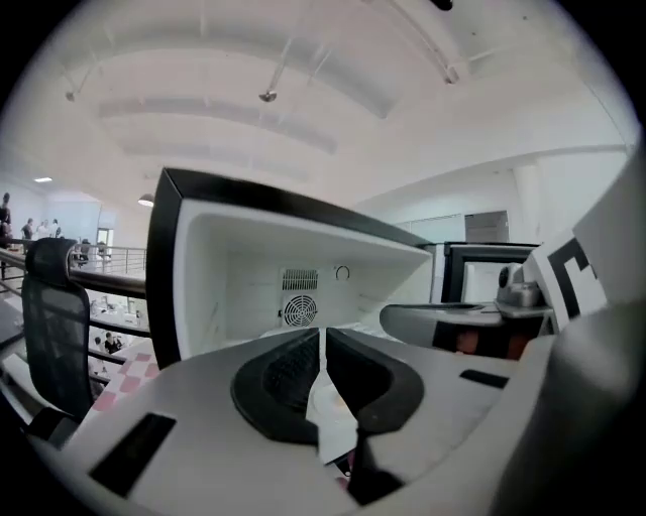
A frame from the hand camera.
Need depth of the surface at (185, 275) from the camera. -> Maybe 8.1 centimetres.
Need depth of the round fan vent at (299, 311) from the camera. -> Maybe 33.1 centimetres.
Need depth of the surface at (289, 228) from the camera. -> Maybe 12.0 centimetres.
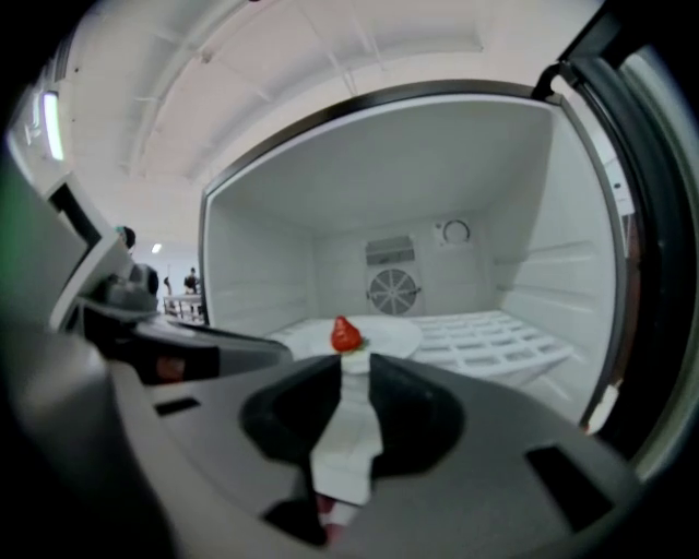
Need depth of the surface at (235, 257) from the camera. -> Maybe 18.9 centimetres.
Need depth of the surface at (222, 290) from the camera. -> Maybe 16.9 centimetres.
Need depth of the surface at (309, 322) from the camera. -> Maybe 29.5 centimetres.
